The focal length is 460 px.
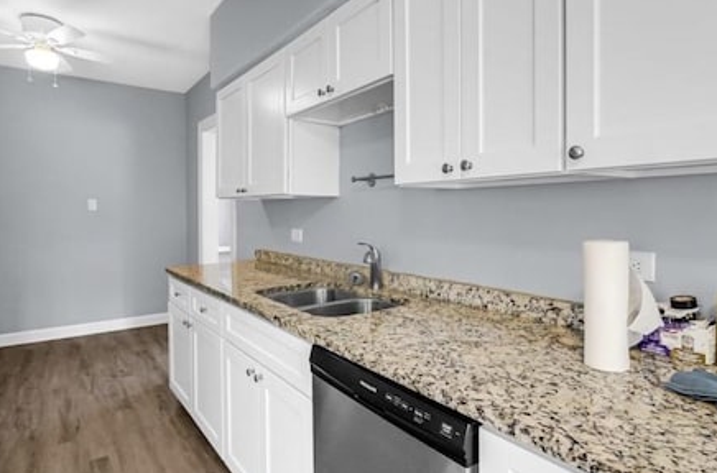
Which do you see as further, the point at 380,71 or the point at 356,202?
the point at 356,202

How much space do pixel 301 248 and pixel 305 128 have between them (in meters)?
0.81

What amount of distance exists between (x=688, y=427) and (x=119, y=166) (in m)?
5.43

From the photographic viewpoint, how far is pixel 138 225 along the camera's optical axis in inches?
204

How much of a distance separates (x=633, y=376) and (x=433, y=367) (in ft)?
1.40

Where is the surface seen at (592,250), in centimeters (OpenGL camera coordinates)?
(51, -3, -97)

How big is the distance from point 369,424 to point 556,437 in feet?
1.68

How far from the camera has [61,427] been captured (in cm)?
273

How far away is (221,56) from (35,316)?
335 centimetres

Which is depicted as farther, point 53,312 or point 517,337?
point 53,312

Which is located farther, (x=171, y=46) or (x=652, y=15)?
(x=171, y=46)

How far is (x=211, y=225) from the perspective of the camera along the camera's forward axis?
512 cm

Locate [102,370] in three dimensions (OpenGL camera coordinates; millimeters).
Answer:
(-2063, -1091, -3753)

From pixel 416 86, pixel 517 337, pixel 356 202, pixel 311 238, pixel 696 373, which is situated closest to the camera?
pixel 696 373

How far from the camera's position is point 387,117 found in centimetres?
216

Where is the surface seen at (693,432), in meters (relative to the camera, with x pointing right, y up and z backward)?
(0.54, -0.31, -0.70)

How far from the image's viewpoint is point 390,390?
1.04 m

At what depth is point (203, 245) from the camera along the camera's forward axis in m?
5.08

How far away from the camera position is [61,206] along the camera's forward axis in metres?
4.76

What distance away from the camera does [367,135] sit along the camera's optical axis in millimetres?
2294

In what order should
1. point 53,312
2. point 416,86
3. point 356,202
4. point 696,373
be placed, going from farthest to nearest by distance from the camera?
point 53,312 → point 356,202 → point 416,86 → point 696,373

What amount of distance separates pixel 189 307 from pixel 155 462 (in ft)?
2.61

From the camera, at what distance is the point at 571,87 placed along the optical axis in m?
1.06
